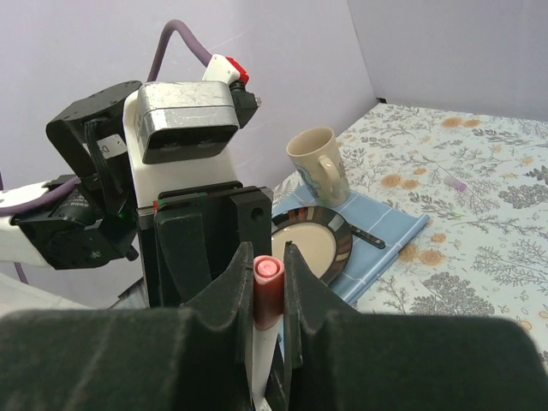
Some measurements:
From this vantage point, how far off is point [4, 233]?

27.0 cm.

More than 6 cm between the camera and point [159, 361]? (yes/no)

No.

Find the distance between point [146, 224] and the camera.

17.4 cm.

